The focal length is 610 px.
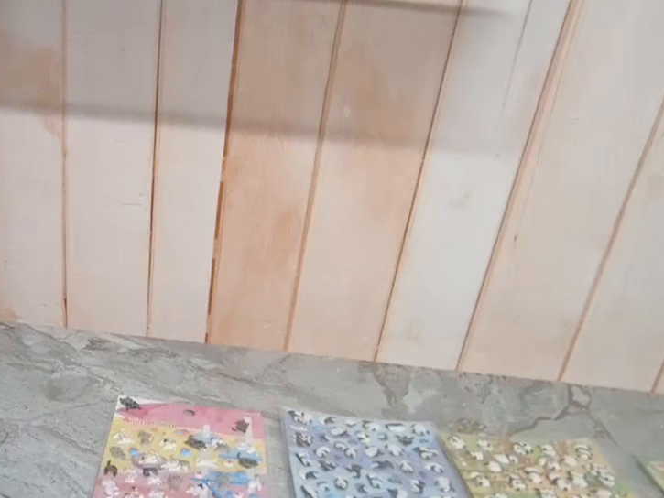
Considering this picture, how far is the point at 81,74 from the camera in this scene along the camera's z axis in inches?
16.52

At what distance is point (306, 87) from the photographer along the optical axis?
0.45 m

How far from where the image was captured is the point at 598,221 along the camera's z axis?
1.643 ft

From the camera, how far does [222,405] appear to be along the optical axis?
0.39 meters

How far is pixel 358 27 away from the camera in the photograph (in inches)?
17.44

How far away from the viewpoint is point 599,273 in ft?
1.67

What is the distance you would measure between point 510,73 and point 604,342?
0.20m

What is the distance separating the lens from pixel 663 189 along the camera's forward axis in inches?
19.72

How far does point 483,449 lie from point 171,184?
10.36 inches

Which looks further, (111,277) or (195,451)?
(111,277)

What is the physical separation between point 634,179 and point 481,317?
120 mm

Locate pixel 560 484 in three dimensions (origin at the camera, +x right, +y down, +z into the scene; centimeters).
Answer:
(12.4, 12.9, 39.2)

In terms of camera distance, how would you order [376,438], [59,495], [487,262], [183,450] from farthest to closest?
[487,262] → [376,438] → [183,450] → [59,495]

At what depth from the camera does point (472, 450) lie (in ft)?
1.33

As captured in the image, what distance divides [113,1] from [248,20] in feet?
0.29

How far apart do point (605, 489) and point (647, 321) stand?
161 mm

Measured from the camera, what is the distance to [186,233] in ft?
1.51

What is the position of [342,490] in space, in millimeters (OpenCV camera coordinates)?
(5, 125, 345)

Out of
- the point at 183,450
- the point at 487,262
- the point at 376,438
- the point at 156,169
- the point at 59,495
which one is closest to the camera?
the point at 59,495

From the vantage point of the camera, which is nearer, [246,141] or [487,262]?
[246,141]

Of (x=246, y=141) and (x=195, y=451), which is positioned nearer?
(x=195, y=451)

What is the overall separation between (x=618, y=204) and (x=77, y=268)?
37.8 centimetres

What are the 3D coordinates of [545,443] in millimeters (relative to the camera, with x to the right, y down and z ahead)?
(126, 117, 432)
